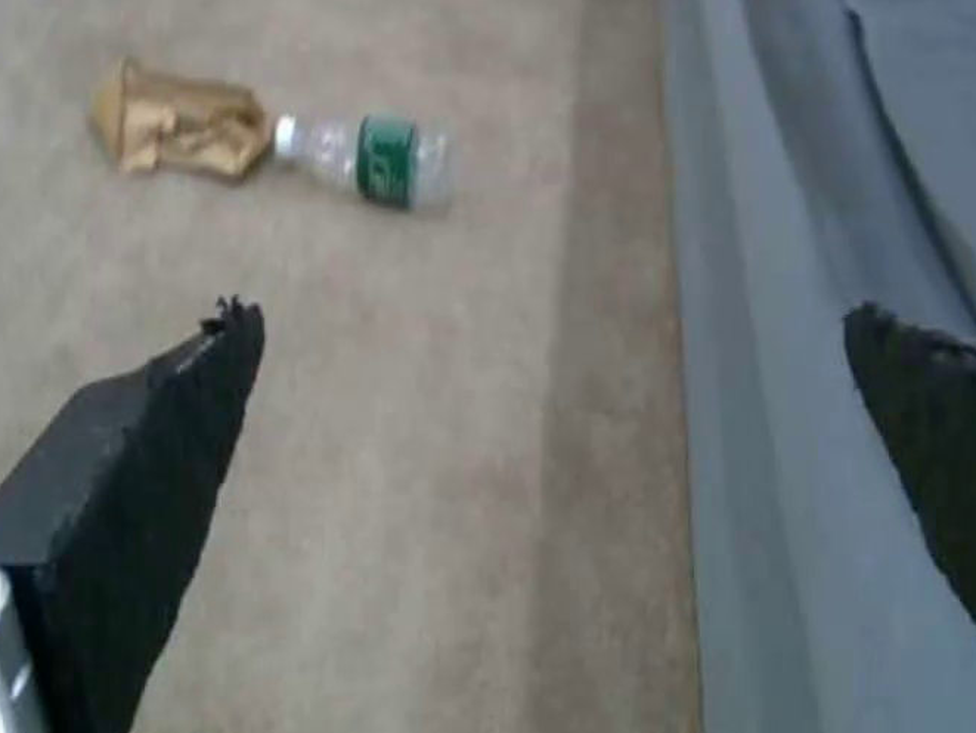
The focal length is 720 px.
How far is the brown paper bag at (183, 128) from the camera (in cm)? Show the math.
True span ≈ 18.3 cm
Edge pixels: (91, 106), (266, 149)
Span in pixels = sqrt((266 - 91)^2 + (149 - 106)^2) = 180 px
Distance = focal length * true span / span in pixels = 720 * 18.3 / 180 = 73.2 cm
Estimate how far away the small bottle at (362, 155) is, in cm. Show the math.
True span ≈ 18.4 cm
Edge pixels: (273, 138), (449, 173)
Span in pixels = sqrt((449 - 273)^2 + (173 - 138)^2) = 179 px
Distance = focal length * true span / span in pixels = 720 * 18.4 / 179 = 74.0 cm
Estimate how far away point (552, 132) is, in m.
0.899
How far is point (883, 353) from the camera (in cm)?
11.6
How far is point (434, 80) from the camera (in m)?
0.928
